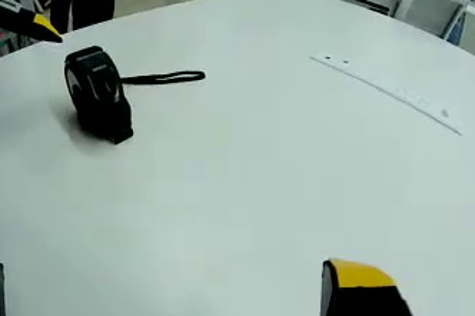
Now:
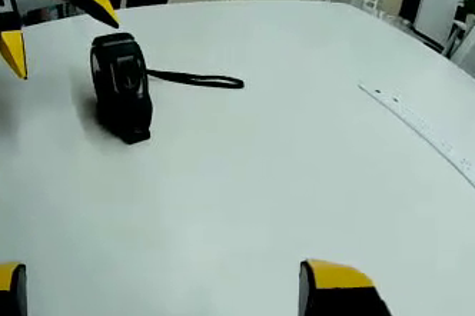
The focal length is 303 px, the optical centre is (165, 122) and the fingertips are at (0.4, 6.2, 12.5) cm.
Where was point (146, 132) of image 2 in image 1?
[130, 130]
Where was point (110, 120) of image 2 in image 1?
[94, 126]
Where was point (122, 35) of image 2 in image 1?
[92, 48]
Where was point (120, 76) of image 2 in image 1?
[99, 83]
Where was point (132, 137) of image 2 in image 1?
[118, 137]
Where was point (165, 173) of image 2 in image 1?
[150, 170]
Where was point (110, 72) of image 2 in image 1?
[88, 81]
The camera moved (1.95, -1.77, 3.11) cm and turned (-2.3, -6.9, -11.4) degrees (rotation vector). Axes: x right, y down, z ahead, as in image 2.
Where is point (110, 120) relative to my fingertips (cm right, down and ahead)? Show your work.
In image 1: (94, 126)
Lens distortion: small
With the camera's turn undone = (94, 126) rotated by (2.3, 6.9, 11.4) degrees = (133, 104)
Disparity in x = 133 - 110 = 23 px
Pixels from centre = 133 - 165 = -32 px
Depth = (focal length * move right - pixels from centre * move ahead) / disparity = (303 * 1.95 - (-32) * 3.11) / 23 = (590.85 - (-99.52)) / 23 = 690.37 / 23 = 30.0 cm
Right of the camera = (x - centre x) * depth / focal length = (110 - 165) * 30.0 / 303 = -5.4 cm
Down from the camera = (y - centre y) * depth / focal length = (120 - 122) * 30.0 / 303 = -0.2 cm
Offset = (right, down, depth) - fingertips = (-5.4, -0.2, 30.0) - (0.4, 6.2, 12.5) = (-5.8, -6.4, 17.5) cm
Between the fingers? no
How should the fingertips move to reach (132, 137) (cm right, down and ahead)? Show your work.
In image 1: (118, 137)
Lens distortion: small
With the camera's turn undone = (118, 137) rotated by (2.3, 6.9, 11.4) degrees = (154, 119)
Disparity in x = 154 - 132 = 22 px
Pixels from centre = 154 - 165 = -11 px
Depth = (focal length * move right - pixels from centre * move ahead) / disparity = (303 * 1.95 - (-11) * 3.11) / 22 = (590.85 - (-34.21)) / 22 = 625.06 / 22 = 28.4 cm
Right of the camera = (x - centre x) * depth / focal length = (132 - 165) * 28.4 / 303 = -3.1 cm
Down from the camera = (y - centre y) * depth / focal length = (137 - 122) * 28.4 / 303 = 1.4 cm
Offset = (right, down, depth) - fingertips = (-3.1, 1.4, 28.4) - (0.4, 6.2, 12.5) = (-3.5, -4.8, 15.9) cm
Between the fingers? no
